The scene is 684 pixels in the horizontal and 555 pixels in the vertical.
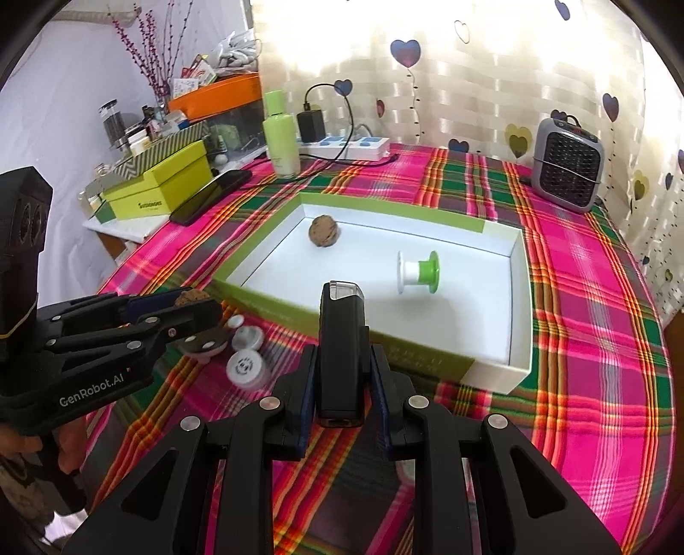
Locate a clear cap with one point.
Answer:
(345, 290)

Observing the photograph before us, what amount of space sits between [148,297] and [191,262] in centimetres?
15.8

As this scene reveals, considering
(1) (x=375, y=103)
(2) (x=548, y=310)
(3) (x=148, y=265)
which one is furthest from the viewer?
(1) (x=375, y=103)

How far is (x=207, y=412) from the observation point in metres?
0.156

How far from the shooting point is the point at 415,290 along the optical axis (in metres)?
0.210

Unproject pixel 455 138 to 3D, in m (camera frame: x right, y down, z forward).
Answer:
(0.235, -0.302, 0.438)

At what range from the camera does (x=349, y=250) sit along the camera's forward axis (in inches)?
9.93

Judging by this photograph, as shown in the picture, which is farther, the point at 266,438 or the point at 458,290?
the point at 458,290

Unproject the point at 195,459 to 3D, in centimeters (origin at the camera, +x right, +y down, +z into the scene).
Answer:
(-3.8, 4.6, 5.1)

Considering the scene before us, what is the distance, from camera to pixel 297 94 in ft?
1.680

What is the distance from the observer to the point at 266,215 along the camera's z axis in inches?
12.69

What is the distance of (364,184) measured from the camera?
0.348 metres

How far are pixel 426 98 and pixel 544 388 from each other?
1.728ft

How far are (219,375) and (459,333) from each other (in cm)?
18.0

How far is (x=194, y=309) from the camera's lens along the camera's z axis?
0.131 m

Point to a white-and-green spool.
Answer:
(417, 270)

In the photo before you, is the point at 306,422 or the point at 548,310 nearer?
the point at 306,422

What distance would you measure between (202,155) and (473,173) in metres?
0.511

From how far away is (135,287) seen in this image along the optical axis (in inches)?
10.57
